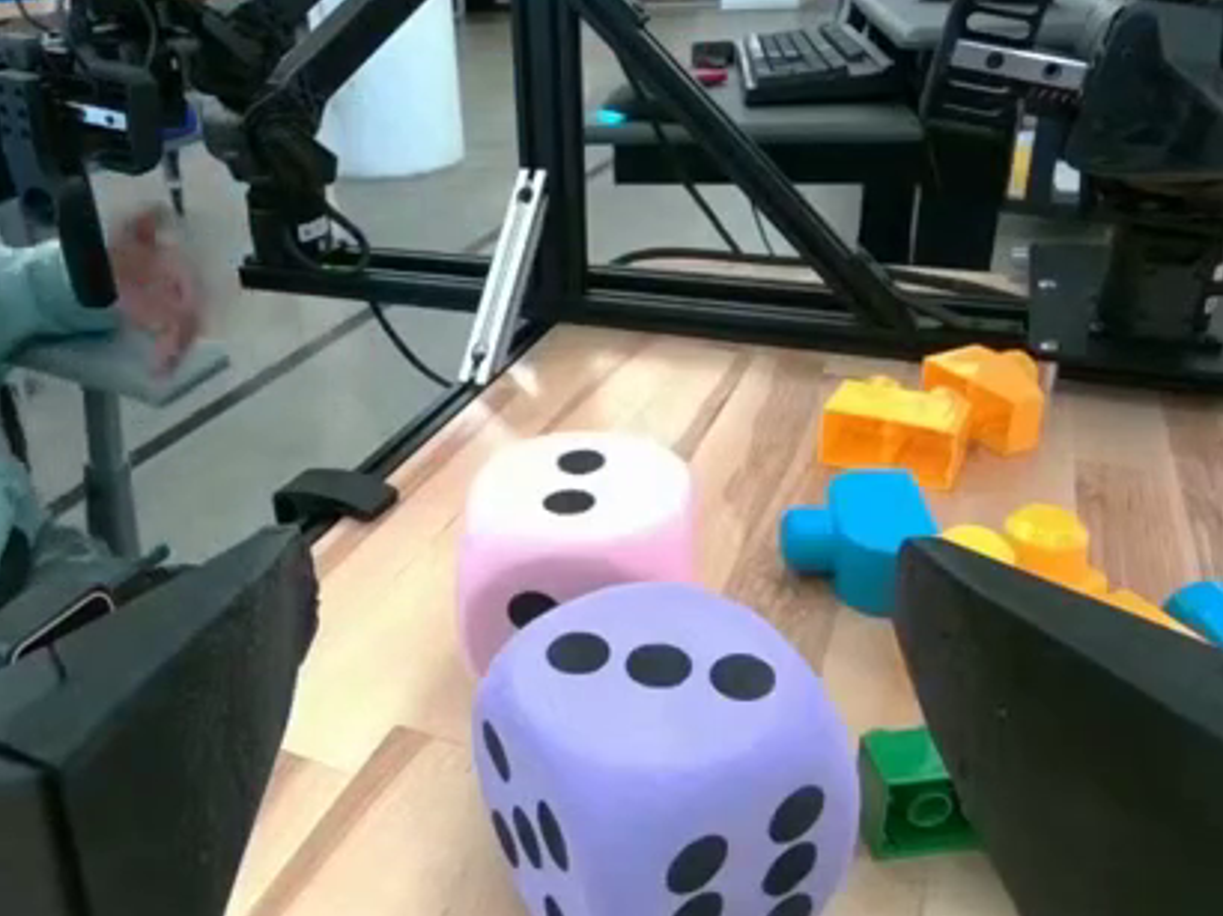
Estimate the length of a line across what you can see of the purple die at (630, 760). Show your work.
Physical size: about 9.8 cm
Opposite edges: (475, 760), (854, 760)
Apparent size = 854 - 475 = 379 px
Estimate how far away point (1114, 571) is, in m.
0.398
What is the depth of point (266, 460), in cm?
220.9
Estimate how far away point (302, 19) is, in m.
0.715
